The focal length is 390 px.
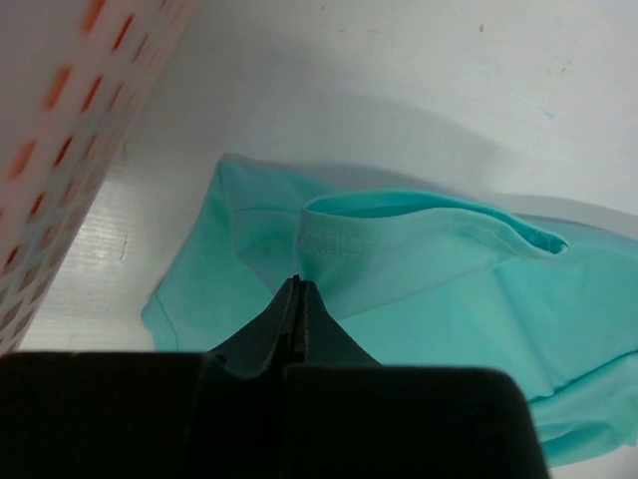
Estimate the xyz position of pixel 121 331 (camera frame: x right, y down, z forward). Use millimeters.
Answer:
(-121, 55, 238)

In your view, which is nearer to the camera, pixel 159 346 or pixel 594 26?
pixel 159 346

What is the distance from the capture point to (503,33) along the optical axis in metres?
0.257

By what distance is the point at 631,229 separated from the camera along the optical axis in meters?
0.372

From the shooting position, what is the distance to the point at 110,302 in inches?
9.05

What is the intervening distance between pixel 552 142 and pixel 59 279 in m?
0.354

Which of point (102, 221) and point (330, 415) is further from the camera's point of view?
point (102, 221)

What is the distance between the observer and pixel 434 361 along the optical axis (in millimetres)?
340

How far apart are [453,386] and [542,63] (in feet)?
1.042

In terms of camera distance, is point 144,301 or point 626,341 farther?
point 626,341

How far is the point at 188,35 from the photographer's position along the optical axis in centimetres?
19.8

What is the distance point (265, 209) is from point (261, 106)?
59 mm

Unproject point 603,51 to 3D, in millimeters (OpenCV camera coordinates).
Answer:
(215, -143, 290)

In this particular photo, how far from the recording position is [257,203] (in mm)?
234

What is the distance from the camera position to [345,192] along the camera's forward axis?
0.842 ft

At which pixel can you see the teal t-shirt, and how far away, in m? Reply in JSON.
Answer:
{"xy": [449, 299], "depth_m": 0.321}

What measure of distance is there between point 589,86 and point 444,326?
0.219m

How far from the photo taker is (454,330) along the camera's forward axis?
0.335 metres
